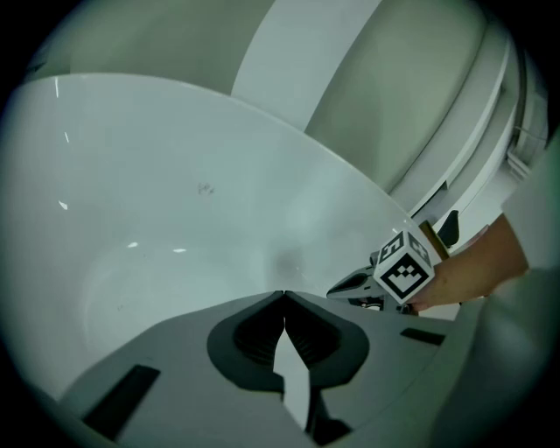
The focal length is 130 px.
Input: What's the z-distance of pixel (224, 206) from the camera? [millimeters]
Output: 355 millimeters.
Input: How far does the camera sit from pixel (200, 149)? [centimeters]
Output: 25.9 centimeters.
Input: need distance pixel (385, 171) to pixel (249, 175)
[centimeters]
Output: 78.2 centimeters.
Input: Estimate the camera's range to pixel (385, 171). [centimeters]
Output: 63.0 centimeters.
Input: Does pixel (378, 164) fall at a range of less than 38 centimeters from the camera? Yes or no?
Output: No.
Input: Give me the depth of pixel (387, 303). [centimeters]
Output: 15.2 centimeters.
